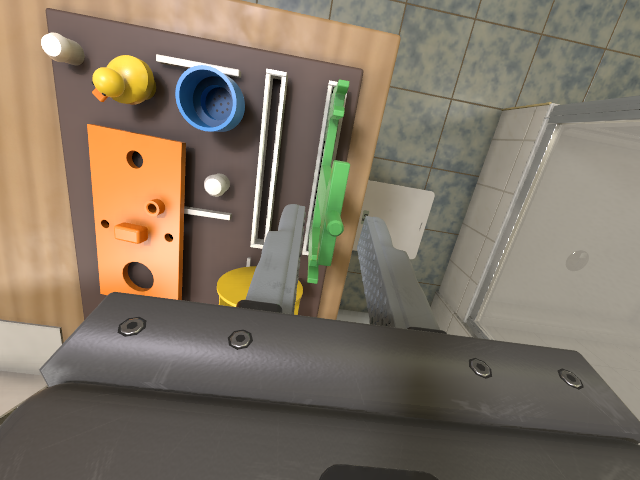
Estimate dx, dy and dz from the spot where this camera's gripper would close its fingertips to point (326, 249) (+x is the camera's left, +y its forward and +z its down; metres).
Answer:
(0.003, 0.005, 0.012)

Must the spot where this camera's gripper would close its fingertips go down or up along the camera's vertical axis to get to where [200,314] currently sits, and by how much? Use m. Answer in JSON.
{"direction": "down", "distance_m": 0.022}

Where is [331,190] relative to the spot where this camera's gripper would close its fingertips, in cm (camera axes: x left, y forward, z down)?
(0.1, -0.6, -1.8)

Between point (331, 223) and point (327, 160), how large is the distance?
0.151 metres

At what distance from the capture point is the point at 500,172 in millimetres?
1044

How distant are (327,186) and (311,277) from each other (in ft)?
0.286

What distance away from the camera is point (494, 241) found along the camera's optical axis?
1.019 m

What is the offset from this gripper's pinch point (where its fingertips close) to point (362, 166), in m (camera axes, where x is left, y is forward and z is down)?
(-0.040, 0.165, -0.073)

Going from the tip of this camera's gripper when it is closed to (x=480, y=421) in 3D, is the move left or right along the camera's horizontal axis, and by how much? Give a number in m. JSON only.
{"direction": "right", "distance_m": 0.023}

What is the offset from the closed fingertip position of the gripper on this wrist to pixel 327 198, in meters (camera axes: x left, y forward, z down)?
(0.002, 0.000, -0.015)

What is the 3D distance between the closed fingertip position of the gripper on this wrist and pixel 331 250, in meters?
0.013

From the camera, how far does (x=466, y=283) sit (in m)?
1.141

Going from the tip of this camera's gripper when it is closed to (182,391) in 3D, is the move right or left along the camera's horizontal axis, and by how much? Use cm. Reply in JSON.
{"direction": "left", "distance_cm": 3.0}

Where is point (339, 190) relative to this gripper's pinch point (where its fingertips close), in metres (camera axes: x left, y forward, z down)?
(-0.003, -0.006, -0.018)

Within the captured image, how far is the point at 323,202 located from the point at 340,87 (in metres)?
0.094

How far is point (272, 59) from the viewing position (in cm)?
27.4

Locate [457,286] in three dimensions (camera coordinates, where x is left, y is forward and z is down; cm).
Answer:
(-56.4, 119.9, 19.1)

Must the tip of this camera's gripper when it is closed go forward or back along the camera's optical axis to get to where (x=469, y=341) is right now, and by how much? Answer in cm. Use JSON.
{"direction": "back", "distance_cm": 8.5}

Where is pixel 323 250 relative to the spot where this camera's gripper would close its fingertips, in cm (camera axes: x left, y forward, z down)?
(0.4, 0.5, 1.2)

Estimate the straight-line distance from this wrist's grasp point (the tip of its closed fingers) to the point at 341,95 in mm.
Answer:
129
